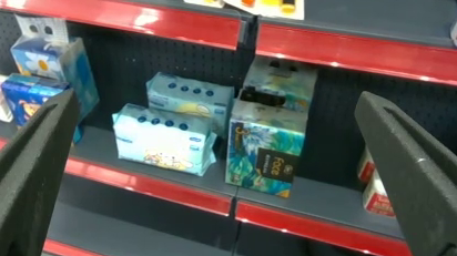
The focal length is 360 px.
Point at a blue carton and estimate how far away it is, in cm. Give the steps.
Position in the image: (51, 59)
Edge pixels: (25, 35), (98, 94)
Apparent size = √((98 − 25)² + (94 − 35)²) = 94 px
Actual size ≈ 21.2 cm
Distance = focal length × actual size / apparent size = 360 × 21.2 / 94 = 81.2 cm
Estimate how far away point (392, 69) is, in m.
0.440
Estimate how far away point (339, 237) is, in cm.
69.6
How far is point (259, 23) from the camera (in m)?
0.475
